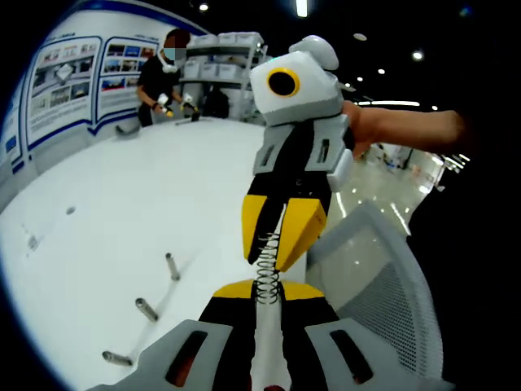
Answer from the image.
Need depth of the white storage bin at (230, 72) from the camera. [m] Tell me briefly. It's about 1.927 m away.
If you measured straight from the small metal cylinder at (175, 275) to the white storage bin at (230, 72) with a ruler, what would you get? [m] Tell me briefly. Straight line: 2.588 m.
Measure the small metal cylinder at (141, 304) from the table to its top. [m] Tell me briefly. I'd say 0.056 m.
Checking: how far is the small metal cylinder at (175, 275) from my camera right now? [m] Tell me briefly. I'd estimate 0.222 m.
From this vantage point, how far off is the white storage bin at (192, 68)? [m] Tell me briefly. Roughly 1.889 m from the viewpoint.
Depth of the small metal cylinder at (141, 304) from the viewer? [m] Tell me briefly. It's 0.133 m away.
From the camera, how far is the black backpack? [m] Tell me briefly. Roughly 2.069 m from the viewpoint.
